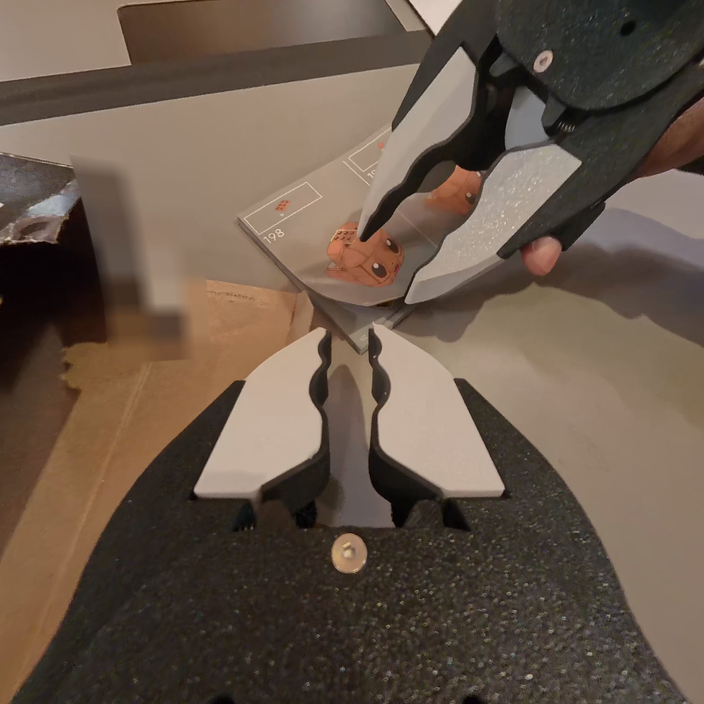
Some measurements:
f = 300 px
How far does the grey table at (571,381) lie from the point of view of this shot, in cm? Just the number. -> 18.8
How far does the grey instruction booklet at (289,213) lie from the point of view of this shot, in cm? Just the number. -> 20.6
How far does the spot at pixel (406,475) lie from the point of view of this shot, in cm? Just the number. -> 6.7
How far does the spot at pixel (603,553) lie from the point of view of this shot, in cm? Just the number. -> 5.3
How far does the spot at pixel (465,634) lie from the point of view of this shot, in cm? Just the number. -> 4.1
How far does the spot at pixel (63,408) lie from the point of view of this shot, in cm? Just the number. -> 15.4
